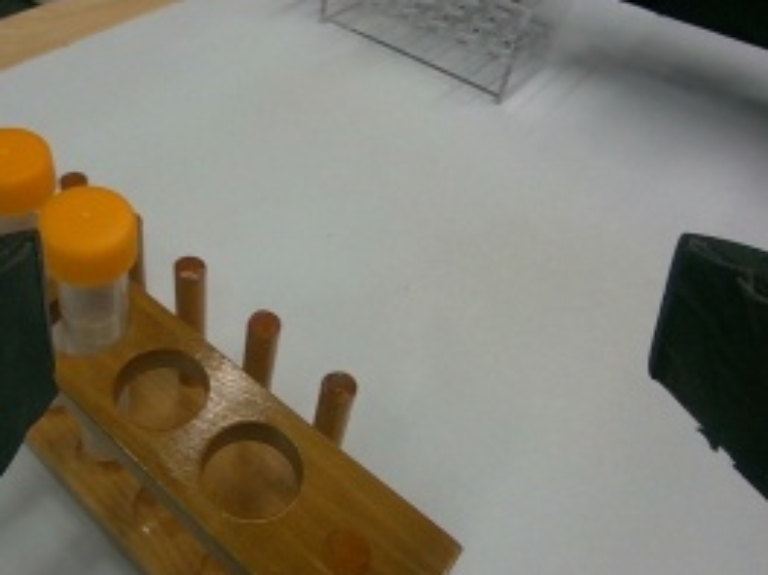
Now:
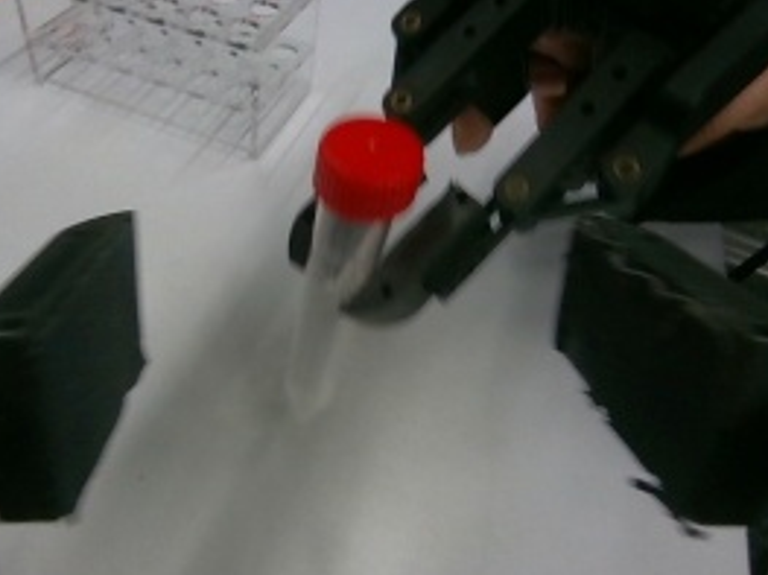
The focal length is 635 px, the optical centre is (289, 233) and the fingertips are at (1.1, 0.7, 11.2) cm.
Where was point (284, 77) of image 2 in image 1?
[533, 42]
